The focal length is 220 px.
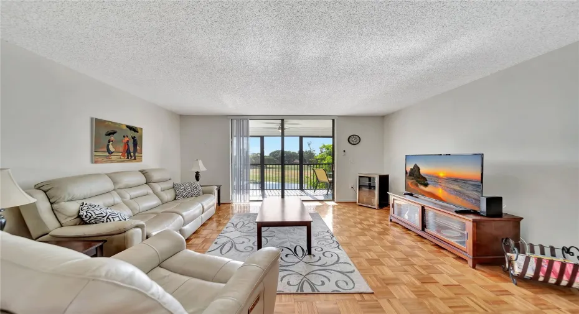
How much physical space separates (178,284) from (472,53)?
10.2 feet

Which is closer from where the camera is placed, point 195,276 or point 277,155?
point 195,276

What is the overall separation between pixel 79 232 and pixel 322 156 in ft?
19.0

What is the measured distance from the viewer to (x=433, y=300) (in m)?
1.77

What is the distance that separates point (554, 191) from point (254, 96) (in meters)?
3.71

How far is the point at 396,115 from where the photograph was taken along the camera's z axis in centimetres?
493

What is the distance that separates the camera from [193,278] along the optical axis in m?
1.39

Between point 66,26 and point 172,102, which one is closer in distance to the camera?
point 66,26

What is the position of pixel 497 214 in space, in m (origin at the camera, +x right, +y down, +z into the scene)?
(2.21, 0.62, 2.33)

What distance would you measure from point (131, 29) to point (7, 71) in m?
1.29

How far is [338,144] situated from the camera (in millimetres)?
5449

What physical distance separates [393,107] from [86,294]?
4.91 metres

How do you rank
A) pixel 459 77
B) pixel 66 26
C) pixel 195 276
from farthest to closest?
pixel 459 77 → pixel 66 26 → pixel 195 276

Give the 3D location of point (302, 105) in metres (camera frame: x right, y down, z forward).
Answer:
(0.25, -1.00, 4.22)

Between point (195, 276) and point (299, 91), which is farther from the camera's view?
point (299, 91)

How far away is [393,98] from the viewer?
3.79 meters

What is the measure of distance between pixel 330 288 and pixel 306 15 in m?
2.21

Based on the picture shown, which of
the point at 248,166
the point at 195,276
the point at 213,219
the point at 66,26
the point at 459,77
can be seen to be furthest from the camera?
the point at 248,166

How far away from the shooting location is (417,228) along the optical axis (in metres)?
3.16

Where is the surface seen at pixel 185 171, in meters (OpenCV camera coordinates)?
(-2.50, 0.35, 5.29)

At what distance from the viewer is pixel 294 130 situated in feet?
22.0

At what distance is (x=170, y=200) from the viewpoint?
3.67m

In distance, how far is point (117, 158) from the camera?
10.6 feet
